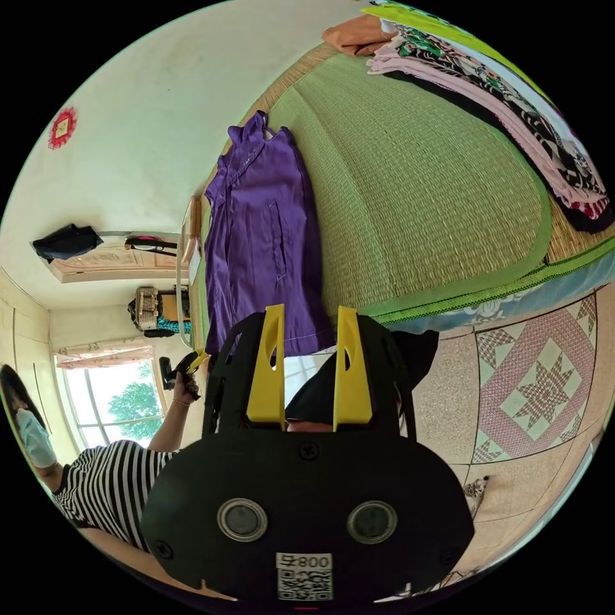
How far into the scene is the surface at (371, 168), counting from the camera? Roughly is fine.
0.19 metres.
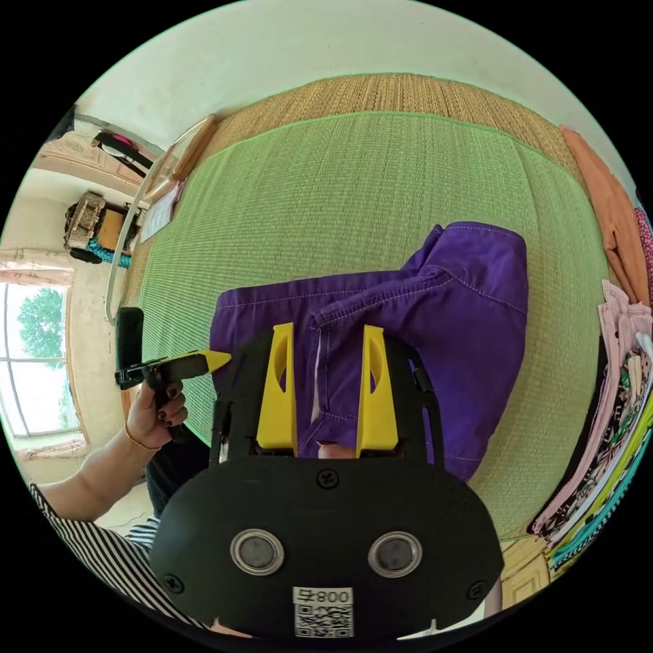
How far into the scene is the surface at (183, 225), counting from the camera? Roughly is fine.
0.38 metres.
